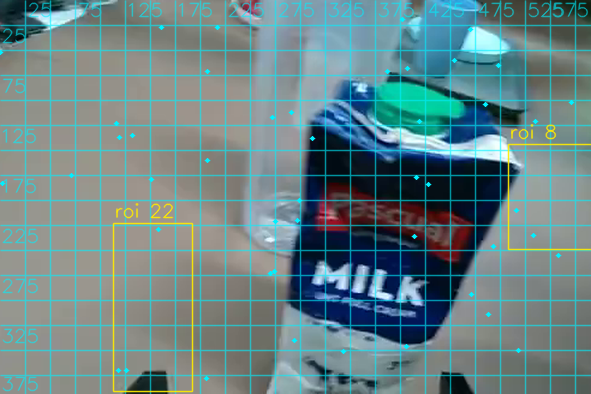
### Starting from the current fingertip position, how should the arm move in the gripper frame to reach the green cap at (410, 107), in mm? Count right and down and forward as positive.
38, -93, 36

